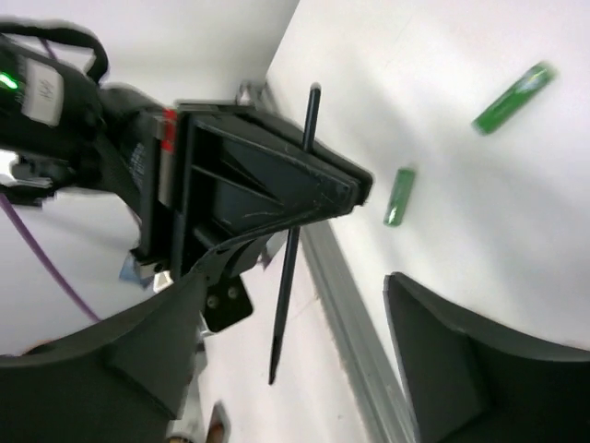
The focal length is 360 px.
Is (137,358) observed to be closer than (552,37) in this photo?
Yes

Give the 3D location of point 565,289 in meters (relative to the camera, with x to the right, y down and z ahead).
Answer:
(0.208, 0.050, 0.283)

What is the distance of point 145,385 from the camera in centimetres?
8.9

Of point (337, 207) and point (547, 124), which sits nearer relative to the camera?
point (337, 207)

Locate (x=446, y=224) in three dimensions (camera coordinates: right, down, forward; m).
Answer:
(0.151, -0.001, 0.376)

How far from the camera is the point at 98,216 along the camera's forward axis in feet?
3.296

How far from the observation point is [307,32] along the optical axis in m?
0.632

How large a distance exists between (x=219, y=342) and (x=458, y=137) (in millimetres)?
719

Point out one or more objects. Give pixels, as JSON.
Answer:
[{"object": "stick", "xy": [287, 278]}]

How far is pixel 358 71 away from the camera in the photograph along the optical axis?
51.0cm

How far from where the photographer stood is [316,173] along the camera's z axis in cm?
14.2

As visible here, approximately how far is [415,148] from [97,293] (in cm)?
124.6

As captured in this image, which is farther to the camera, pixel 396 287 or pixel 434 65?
pixel 434 65

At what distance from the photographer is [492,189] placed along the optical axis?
13.28 inches

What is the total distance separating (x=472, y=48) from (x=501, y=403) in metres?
0.391

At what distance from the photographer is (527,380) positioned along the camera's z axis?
2.25 inches

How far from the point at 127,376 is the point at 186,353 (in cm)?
4.2

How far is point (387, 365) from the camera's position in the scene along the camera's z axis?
1.417 feet
